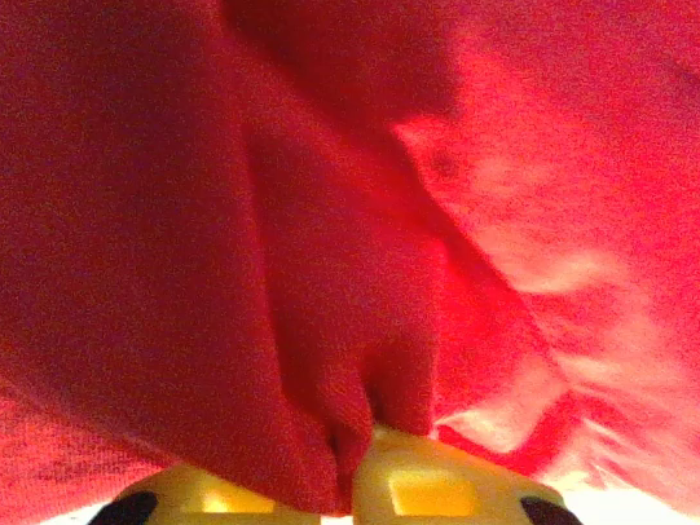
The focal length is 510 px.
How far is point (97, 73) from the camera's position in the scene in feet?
0.242

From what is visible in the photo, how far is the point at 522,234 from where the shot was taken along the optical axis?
0.101 meters

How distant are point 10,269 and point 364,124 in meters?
0.063

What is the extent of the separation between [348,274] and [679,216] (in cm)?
6.9

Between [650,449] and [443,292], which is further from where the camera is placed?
[650,449]

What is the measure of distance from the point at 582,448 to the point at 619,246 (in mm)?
59

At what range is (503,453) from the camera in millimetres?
125

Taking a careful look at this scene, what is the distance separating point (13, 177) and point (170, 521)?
0.187 ft

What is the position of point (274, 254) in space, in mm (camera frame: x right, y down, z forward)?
(-13, -1, 87)

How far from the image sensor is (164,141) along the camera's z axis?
78mm

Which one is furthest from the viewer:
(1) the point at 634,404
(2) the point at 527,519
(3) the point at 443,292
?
(1) the point at 634,404

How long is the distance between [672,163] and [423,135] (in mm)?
51

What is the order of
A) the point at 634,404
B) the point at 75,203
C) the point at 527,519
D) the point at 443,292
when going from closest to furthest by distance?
the point at 527,519
the point at 75,203
the point at 443,292
the point at 634,404

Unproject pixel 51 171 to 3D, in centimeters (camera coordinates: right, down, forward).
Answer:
(-4.7, -1.4, 7.7)

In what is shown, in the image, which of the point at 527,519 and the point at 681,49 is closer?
the point at 527,519

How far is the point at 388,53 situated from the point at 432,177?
2.4 cm

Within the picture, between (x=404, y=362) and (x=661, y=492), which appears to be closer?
(x=404, y=362)

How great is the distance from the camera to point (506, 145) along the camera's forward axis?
92mm

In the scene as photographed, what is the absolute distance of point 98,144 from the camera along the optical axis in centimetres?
7.7

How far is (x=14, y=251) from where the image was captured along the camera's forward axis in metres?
0.078

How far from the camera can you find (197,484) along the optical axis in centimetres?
6.6

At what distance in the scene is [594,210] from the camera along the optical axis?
0.328 ft

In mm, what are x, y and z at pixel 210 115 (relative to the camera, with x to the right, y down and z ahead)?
(-22, -23, 78)
